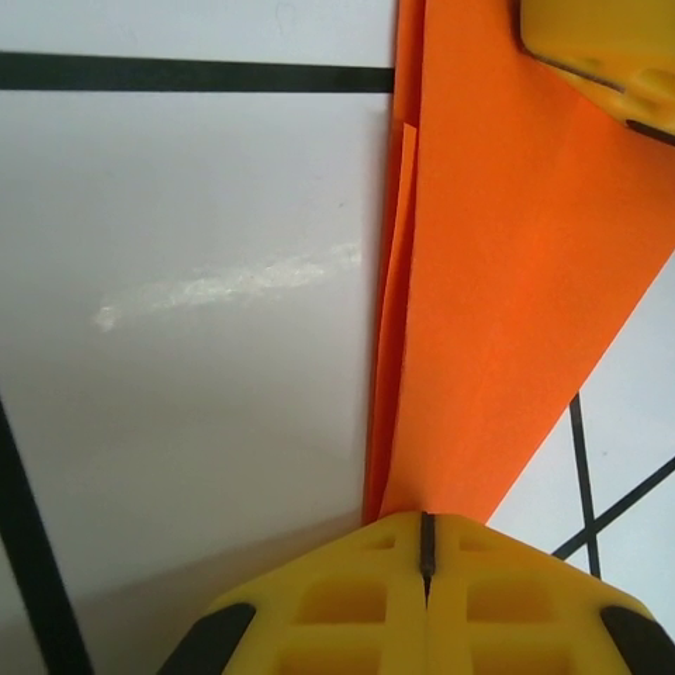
the orange sheet at [544, 214] L/R ... Right.
the orange sheet at [544, 214] vertical misalignment, end effector frame ... 4.5 centimeters up.
axial distance tip to the orange sheet at [544, 214] ... 4.6 centimeters.
